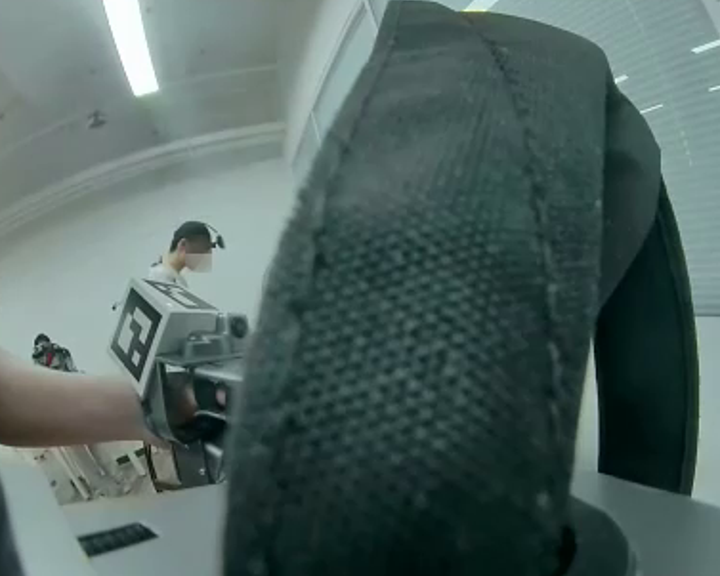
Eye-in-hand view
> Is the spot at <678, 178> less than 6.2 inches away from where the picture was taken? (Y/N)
N
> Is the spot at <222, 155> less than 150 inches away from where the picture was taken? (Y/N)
Y
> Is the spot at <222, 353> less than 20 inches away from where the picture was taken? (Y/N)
Y
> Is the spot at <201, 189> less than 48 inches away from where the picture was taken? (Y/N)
N
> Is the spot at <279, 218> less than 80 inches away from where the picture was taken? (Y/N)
N
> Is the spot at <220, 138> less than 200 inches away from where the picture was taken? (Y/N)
Y
